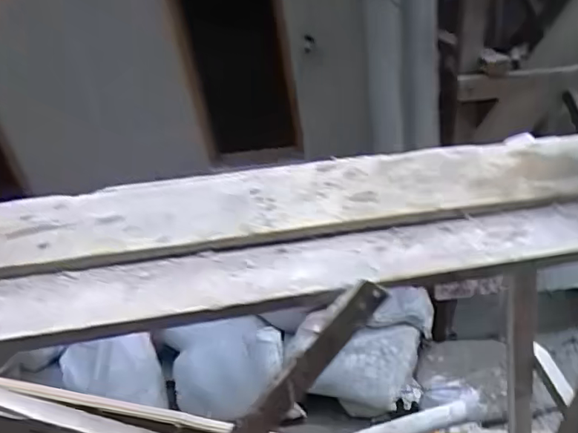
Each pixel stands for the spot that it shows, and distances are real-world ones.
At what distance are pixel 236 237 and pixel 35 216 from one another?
0.822 ft

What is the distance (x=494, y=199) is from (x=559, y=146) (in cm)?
16.4

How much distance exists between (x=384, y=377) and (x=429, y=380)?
162mm

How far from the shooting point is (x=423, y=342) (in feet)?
6.515

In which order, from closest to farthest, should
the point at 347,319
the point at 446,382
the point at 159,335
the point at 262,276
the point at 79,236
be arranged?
the point at 347,319, the point at 262,276, the point at 79,236, the point at 446,382, the point at 159,335

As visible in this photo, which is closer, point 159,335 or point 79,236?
point 79,236

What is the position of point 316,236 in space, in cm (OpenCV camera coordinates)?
(2.9, 2.1, 56.4)

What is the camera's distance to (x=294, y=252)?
0.552 meters

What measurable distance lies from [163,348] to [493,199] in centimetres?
173.6

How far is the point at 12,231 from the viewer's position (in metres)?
0.658

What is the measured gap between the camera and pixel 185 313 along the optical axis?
0.498 meters

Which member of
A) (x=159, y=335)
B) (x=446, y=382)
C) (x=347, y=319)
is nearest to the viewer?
(x=347, y=319)

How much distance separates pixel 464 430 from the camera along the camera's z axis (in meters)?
1.692

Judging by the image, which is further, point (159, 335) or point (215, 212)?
point (159, 335)

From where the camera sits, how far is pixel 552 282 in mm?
1838

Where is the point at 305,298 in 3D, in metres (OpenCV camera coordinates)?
(0.015, 0.073, 0.485)

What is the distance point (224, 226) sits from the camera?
0.599 meters

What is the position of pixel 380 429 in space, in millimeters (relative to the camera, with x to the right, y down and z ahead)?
(207, 495, 1198)

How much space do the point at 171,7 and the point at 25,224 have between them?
1.391m

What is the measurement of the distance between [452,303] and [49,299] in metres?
1.650

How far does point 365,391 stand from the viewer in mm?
1836

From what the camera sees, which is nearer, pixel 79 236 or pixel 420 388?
pixel 79 236

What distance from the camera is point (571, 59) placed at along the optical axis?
1.637 metres
